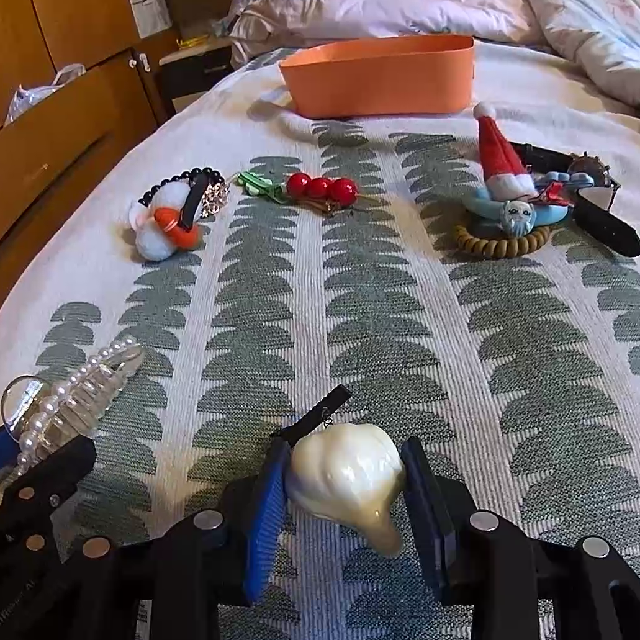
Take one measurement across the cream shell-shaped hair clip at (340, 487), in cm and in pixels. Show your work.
Physical size ≈ 3.2 cm
Opposite edges: (285, 485), (400, 491)
Size in the image = √((400 − 285)² + (491 − 485)²) = 115 px
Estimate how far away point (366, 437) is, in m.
0.103
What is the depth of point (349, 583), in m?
0.114
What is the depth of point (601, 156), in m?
0.242
